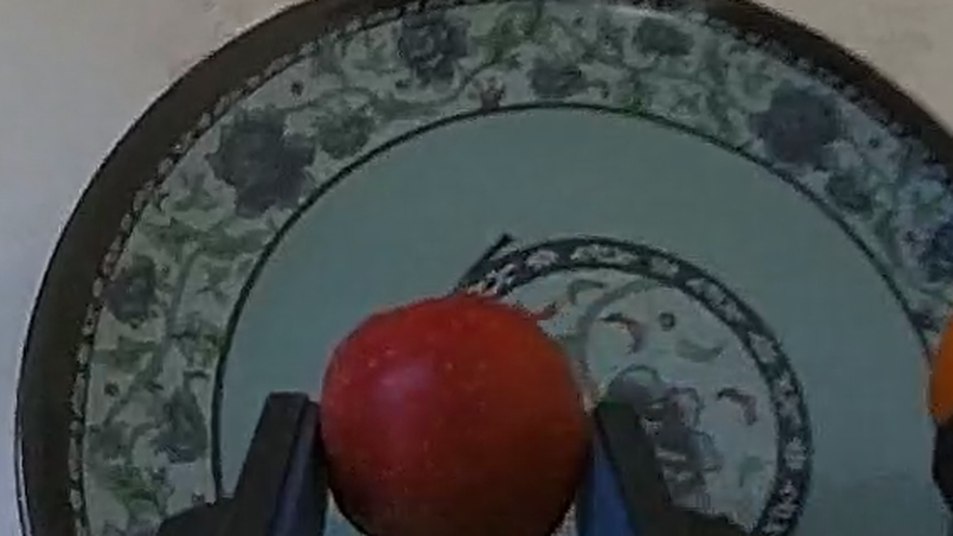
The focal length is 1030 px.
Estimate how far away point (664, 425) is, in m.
0.159
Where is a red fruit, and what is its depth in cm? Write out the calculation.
Position in the image: (450, 408)
Opposite edges: (322, 427), (586, 427)
Apparent span = 586 - 322 = 264 px
True span ~ 2.9 cm
Depth = focal length * true span / apparent span = 1030 * 2.9 / 264 = 11.3 cm
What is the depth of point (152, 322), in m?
0.152
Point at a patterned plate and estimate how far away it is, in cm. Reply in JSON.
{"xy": [713, 203], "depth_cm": 18.5}
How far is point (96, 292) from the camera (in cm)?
14.8
